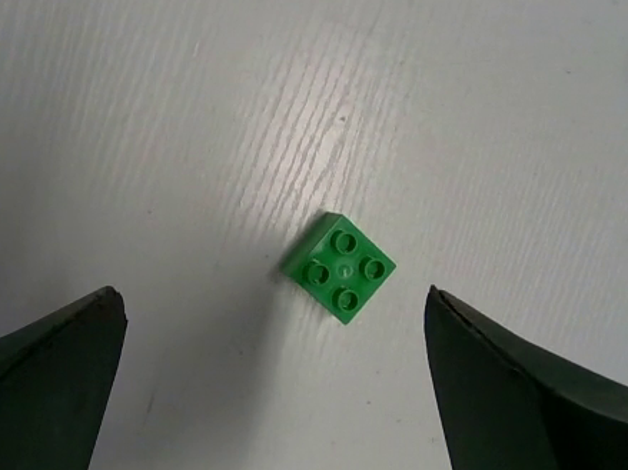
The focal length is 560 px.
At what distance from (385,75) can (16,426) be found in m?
0.192

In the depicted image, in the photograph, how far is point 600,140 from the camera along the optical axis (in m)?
0.266

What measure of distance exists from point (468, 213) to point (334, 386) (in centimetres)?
9.6

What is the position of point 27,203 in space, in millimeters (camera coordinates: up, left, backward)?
(12, 106, -204)

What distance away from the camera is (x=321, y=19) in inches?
8.92

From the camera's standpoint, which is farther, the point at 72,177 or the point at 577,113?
the point at 577,113

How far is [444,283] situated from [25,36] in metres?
0.195

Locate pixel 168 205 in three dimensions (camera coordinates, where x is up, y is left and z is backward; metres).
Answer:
(0.012, 0.057, -0.217)

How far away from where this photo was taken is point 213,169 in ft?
0.724

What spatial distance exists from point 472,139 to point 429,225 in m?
0.042

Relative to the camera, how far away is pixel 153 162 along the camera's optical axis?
0.704ft

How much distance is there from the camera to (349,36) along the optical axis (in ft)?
0.756

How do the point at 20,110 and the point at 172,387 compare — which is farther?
the point at 172,387

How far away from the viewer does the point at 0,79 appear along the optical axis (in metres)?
0.198

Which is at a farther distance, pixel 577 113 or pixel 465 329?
pixel 577 113

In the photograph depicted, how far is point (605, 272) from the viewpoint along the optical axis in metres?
0.273

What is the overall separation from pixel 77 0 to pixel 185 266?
4.20 inches

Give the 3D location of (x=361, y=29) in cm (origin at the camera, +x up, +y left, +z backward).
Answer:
(8.5, -1.9, -23.1)

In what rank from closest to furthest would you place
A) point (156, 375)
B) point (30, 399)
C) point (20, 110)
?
point (30, 399)
point (20, 110)
point (156, 375)

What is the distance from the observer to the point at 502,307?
26.0cm

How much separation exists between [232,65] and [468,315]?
0.465 feet

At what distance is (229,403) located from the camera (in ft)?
0.757

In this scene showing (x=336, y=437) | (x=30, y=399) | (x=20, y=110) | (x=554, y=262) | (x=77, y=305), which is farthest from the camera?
(x=554, y=262)
